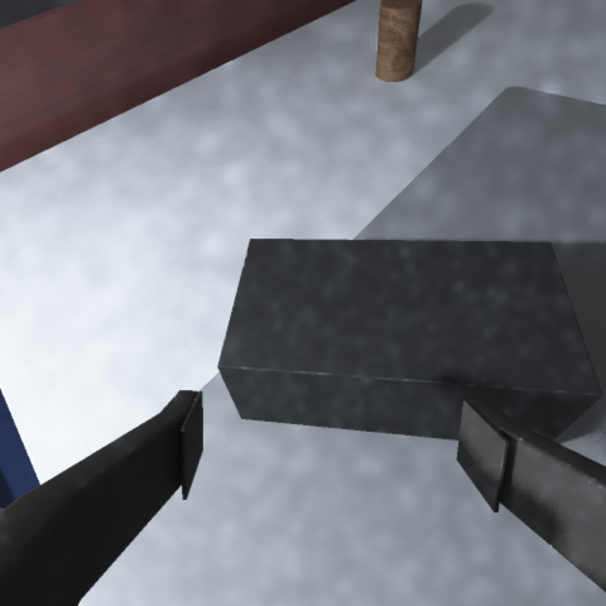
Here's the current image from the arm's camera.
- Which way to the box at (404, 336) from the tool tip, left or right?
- right
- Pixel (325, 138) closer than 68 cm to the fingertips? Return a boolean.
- true
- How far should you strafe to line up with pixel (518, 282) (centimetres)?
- right 11.0 cm
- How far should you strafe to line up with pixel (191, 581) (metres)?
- left 0.062 m
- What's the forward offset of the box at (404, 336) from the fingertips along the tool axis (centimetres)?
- 8.1 cm
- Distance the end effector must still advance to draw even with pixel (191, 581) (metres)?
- 0.059 m
